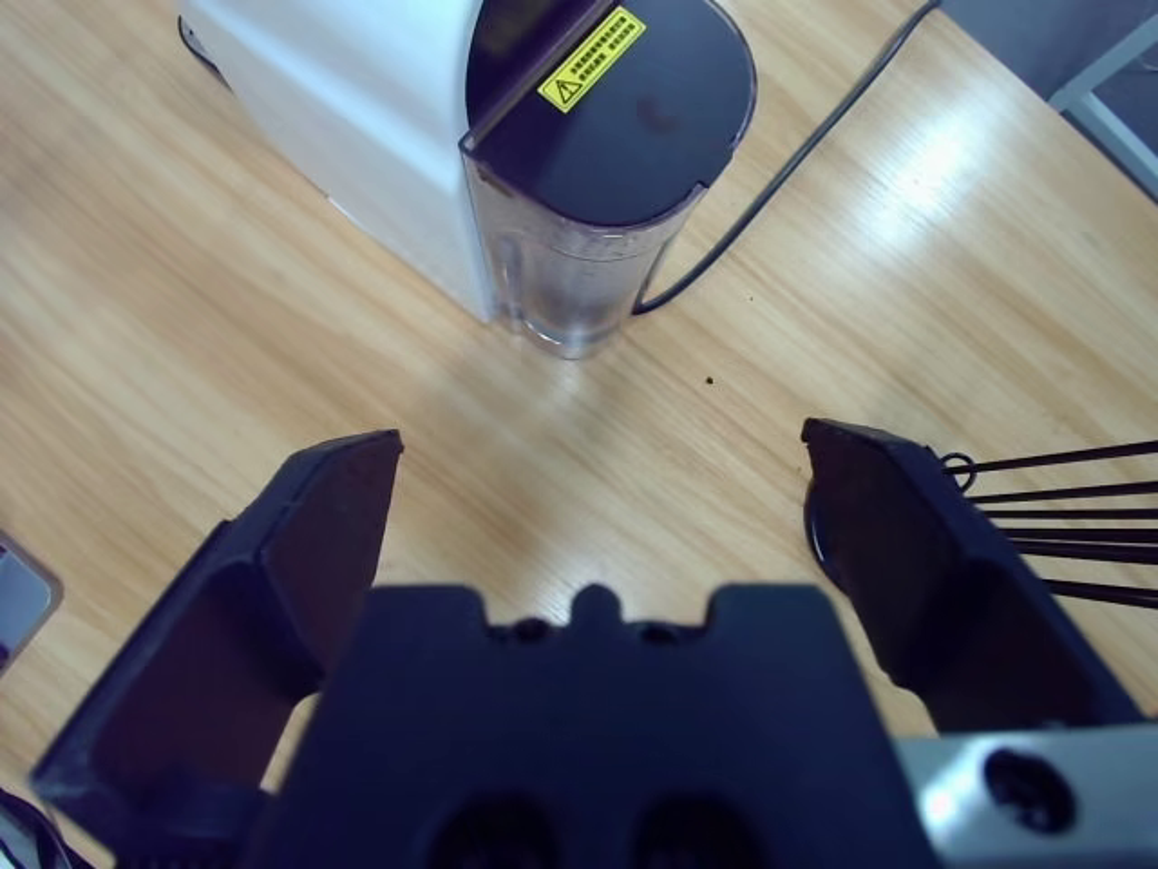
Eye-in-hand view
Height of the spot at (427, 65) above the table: 19 cm
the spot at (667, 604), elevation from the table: 0 cm
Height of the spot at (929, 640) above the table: 26 cm
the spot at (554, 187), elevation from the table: 17 cm
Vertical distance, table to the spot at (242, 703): 26 cm
